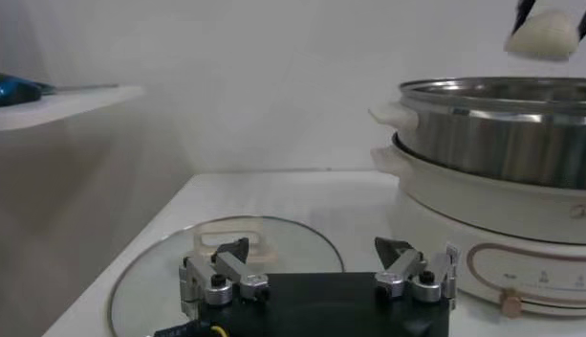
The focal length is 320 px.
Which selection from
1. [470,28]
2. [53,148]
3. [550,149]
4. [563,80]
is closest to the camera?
[550,149]

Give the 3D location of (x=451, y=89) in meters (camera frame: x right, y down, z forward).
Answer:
(0.245, -0.121, 0.485)

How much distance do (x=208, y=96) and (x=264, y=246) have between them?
0.451 m

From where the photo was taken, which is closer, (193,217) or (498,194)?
(498,194)

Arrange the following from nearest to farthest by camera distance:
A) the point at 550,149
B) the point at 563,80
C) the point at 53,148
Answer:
the point at 550,149 < the point at 563,80 < the point at 53,148

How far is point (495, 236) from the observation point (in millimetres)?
311

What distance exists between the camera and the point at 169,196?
82.5 cm

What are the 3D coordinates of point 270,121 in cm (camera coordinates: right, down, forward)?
(-5.4, -11.0, 74.0)

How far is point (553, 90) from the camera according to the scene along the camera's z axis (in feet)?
1.505

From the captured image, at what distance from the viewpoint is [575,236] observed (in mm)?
283

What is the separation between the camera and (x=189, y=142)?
77.2cm

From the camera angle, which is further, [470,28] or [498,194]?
[470,28]

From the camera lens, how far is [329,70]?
69.2 centimetres

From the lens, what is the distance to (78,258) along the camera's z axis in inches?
35.97

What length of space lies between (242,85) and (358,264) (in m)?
0.477

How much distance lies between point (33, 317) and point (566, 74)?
1.600 m

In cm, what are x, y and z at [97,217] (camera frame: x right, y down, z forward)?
(-54.1, 13.5, 86.3)

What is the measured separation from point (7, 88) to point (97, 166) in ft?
1.513

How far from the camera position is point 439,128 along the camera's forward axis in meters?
0.329

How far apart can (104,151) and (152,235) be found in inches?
15.91

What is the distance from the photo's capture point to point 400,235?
1.411 ft

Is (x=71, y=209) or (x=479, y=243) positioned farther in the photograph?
(x=71, y=209)

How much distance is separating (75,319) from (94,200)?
0.587 metres
